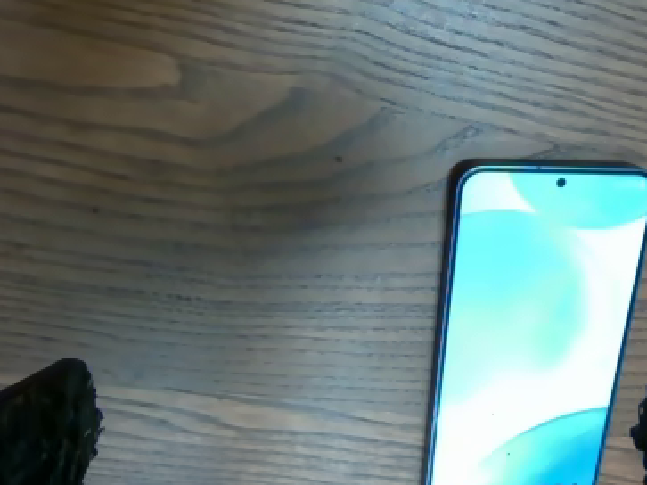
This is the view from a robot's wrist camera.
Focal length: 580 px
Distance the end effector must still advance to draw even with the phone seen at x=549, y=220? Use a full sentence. Only counting the approach direction, the phone seen at x=549, y=220 is forward of the fingertip plane by 11.0 centimeters.
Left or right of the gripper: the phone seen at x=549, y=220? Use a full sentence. To bring the tool in line with the phone seen at x=549, y=220, nudge it right.
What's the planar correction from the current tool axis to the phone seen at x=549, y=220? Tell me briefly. It's 6.1 centimeters to the right and 2.9 centimeters down.
